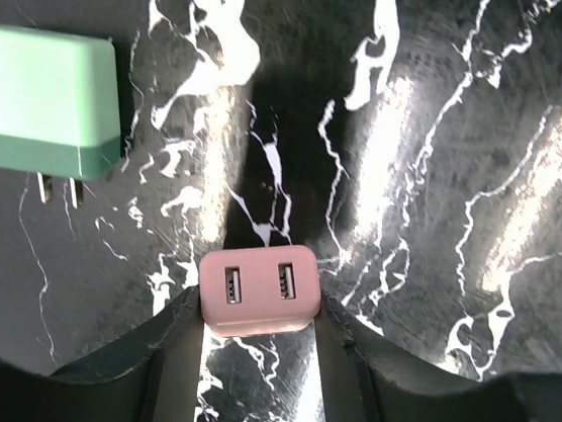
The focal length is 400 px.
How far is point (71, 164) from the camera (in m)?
0.135
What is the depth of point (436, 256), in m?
0.169
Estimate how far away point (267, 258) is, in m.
0.132
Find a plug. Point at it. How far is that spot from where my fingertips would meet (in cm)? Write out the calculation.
Where the fingertips would meet: pixel (262, 297), depth ~ 14.9 cm
Plug: pixel (258, 290), depth ~ 12.9 cm
Forward = object depth - fingertip depth = 12.9 - 14.9 = -2.0 cm
Right of the fingertips ~ -0.1 cm
Down from the fingertips ~ -0.5 cm
Total distance = sqrt(forward**2 + right**2 + down**2) = sqrt((-2.0)**2 + (-0.1)**2 + (-0.5)**2) = 2.1 cm
